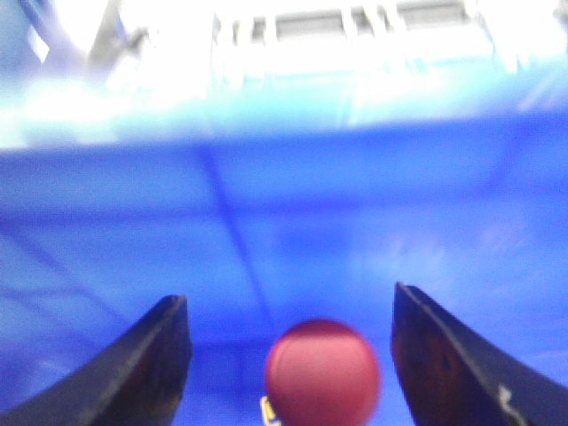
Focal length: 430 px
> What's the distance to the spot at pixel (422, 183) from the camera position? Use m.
About 0.107m
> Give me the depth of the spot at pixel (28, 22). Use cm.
About 33.6cm
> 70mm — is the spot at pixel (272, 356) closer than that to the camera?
No
